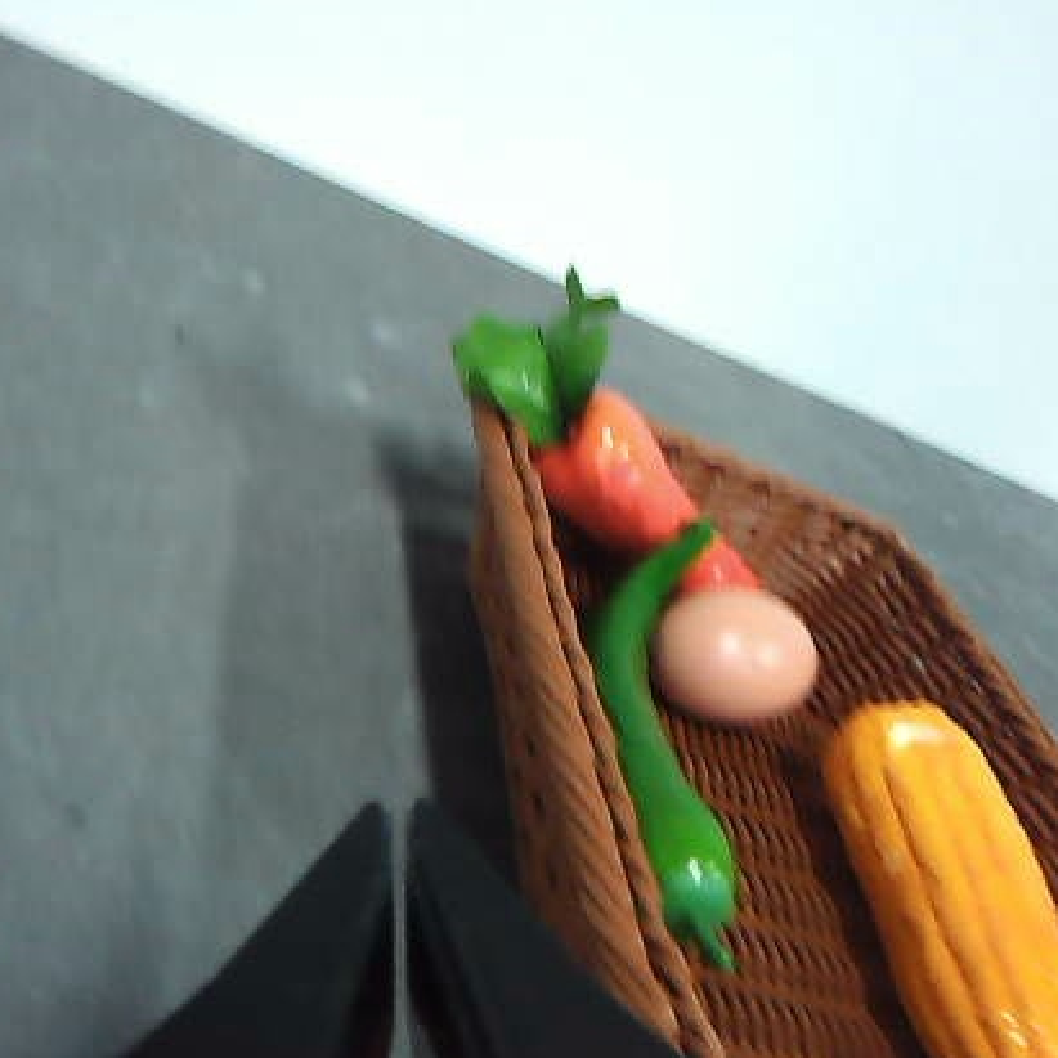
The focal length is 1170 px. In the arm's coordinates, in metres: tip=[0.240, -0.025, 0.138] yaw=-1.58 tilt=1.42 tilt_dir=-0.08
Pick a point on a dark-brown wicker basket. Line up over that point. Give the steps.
Dark-brown wicker basket: at (794, 1015)
Going straight down, the gripper lands: below the picture
Gap right in the picture ≈ 0.159 m
Gap up in the picture ≈ 0.108 m
Picture right, in the arm's axes = (cos(yaw), sin(yaw)) = (cos(-1.58), sin(-1.58)) = (-0.009, -1.000)
Picture up, in the arm's axes = (-sin(yaw), cos(yaw)) = (1.000, -0.009)
Move = gap right × picture right + gap up × picture up = 0.159 × (-0.009, -1.000) + 0.108 × (1.000, -0.009) = (0.107, -0.160) m
Goal = tip + move = (0.240, -0.025) + (0.107, -0.160) = (0.347, -0.185) m
Distance to move = √(0.107² + (-0.160)²) = 0.192 m
Lined up to begin with (within 0.02 m)? 0.192 ≥ 0.02, so no
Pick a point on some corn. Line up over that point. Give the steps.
Corn: at (976, 925)
Going straight down, the gripper lands: below the picture
Gap right in the picture ≈ 0.191 m
Gap up in the picture ≈ 0.119 m
Picture right, in the arm's axes = (cos(yaw), sin(yaw)) = (cos(-1.58), sin(-1.58)) = (-0.009, -1.000)
Picture up, in the arm's axes = (-sin(yaw), cos(yaw)) = (1.000, -0.009)
Move = gap right × picture right + gap up × picture up = 0.191 × (-0.009, -1.000) + 0.119 × (1.000, -0.009) = (0.117, -0.192) m
Goal = tip + move = (0.240, -0.025) + (0.117, -0.192) = (0.357, -0.217) m
Distance to move = √(0.117² + (-0.192)²) = 0.225 m
Lined up to begin with (within 0.02 m)? 0.225 ≥ 0.02, so no
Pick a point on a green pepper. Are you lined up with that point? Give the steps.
Green pepper: at (660, 758)
Going straight down, the gripper lands: below the picture
Gap right in the picture ≈ 0.105 m
Gap up in the picture ≈ 0.142 m
Picture right, in the arm's axes = (cos(yaw), sin(yaw)) = (cos(-1.58), sin(-1.58)) = (-0.009, -1.000)
Picture up, in the arm's axes = (-sin(yaw), cos(yaw)) = (1.000, -0.009)
Move = gap right × picture right + gap up × picture up = 0.105 × (-0.009, -1.000) + 0.142 × (1.000, -0.009) = (0.141, -0.106) m
Goal = tip + move = (0.240, -0.025) + (0.141, -0.106) = (0.381, -0.131) m
Distance to move = √(0.141² + (-0.106)²) = 0.176 m
Lined up (within 0.02 m)? 0.176 ≥ 0.02, so no
